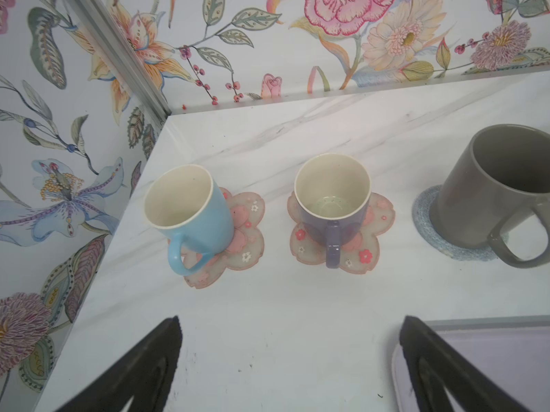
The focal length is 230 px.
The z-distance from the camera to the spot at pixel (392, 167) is 35.5 centimetres.
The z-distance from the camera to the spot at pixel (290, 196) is 36.8 centimetres.
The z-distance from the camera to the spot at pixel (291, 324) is 27.6 centimetres.
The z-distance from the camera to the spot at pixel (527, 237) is 26.5 centimetres.
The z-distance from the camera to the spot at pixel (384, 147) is 37.8 centimetres.
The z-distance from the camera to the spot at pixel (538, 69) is 40.6 centimetres.
